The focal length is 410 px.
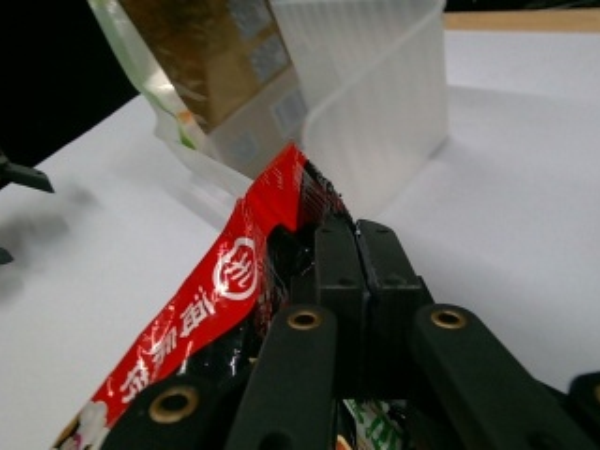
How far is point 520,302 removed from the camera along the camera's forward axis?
182mm

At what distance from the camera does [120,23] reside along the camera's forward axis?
1.050ft

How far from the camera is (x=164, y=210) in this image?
36.2 cm

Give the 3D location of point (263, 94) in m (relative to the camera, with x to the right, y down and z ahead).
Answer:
(-0.026, -0.094, 0.295)

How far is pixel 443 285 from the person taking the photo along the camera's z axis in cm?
20.4

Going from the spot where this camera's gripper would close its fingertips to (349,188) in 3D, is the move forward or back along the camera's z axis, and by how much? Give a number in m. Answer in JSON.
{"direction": "forward", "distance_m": 0.113}

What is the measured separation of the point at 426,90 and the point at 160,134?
0.235 meters

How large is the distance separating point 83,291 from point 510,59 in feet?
1.267

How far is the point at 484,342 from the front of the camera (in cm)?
6.3

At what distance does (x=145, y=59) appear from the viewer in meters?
0.333

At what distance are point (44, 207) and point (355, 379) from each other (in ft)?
1.606

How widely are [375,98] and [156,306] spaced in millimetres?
197

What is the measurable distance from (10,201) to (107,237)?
238 millimetres

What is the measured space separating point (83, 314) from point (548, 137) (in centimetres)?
34.3

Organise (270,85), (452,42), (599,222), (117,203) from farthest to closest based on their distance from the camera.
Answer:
(117,203) → (452,42) → (270,85) → (599,222)

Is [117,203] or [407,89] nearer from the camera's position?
[407,89]

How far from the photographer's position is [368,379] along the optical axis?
3.24 inches

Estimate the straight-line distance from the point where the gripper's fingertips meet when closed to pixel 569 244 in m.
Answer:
0.141

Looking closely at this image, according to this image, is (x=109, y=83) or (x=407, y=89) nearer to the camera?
(x=407, y=89)

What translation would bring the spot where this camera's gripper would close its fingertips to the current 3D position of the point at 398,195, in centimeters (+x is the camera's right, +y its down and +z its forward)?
(5.0, -2.7, 14.9)

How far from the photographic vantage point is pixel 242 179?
251mm

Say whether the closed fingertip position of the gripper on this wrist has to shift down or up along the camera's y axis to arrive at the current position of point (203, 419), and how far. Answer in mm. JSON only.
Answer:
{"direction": "down", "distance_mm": 16}

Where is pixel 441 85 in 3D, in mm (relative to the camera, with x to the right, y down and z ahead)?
(86, -85, 243)

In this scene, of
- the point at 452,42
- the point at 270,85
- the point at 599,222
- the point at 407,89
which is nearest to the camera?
the point at 599,222

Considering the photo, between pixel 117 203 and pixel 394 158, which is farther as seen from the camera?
pixel 117 203

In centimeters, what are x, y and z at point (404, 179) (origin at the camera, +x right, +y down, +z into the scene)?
(6.7, -2.9, 25.9)

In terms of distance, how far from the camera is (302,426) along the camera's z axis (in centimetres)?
4.9
